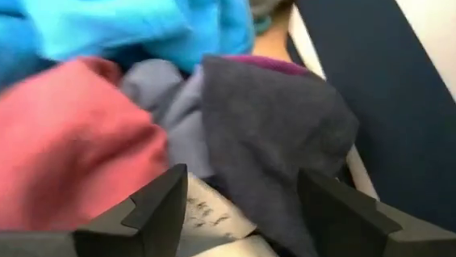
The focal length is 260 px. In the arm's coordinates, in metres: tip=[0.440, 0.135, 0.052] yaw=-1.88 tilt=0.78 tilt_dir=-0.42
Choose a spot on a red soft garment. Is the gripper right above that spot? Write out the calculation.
Red soft garment: at (58, 147)
Spot straight below the gripper: (245, 176)
Error right in the picture ≈ -0.065 m
Error up in the picture ≈ 0.001 m
Picture right, in the arm's axes = (cos(yaw), sin(yaw)) = (cos(-1.88), sin(-1.88)) = (-0.304, -0.953)
Picture up, in the arm's axes = (-sin(yaw), cos(yaw)) = (0.953, -0.304)
Move = error right × picture right + error up × picture up = -0.065 × (-0.304, -0.953) + 0.001 × (0.953, -0.304) = (0.021, 0.062) m
Target = tip + move = (0.440, 0.135) + (0.021, 0.062) = (0.461, 0.197) m
Length of the move = √(0.021² + 0.062²) = 0.065 m
Lined up (within 0.02 m)? 0.065 ≥ 0.02, so no
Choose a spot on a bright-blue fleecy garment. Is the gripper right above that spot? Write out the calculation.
Bright-blue fleecy garment: at (123, 18)
Spot straight below the gripper: (245, 176)
Error right in the picture ≈ -0.057 m
Error up in the picture ≈ 0.068 m
Picture right, in the arm's axes = (cos(yaw), sin(yaw)) = (cos(-1.88), sin(-1.88)) = (-0.304, -0.953)
Picture up, in the arm's axes = (-sin(yaw), cos(yaw)) = (0.953, -0.304)
Move = error right × picture right + error up × picture up = -0.057 × (-0.304, -0.953) + 0.068 × (0.953, -0.304) = (0.082, 0.034) m
Target = tip + move = (0.440, 0.135) + (0.082, 0.034) = (0.522, 0.169) m
Length of the move = √(0.082² + 0.034²) = 0.089 m
Lined up (within 0.02 m)? 0.089 ≥ 0.02, so no
